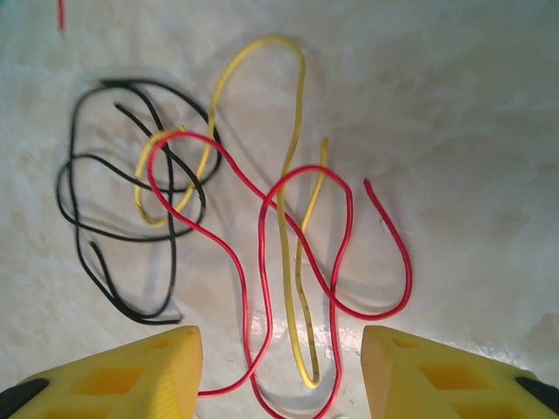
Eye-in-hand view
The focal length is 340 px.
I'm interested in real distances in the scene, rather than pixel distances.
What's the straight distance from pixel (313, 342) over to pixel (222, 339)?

Estimated: 0.062 metres.

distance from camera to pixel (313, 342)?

Approximately 0.193 metres.

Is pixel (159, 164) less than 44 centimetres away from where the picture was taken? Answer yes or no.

yes

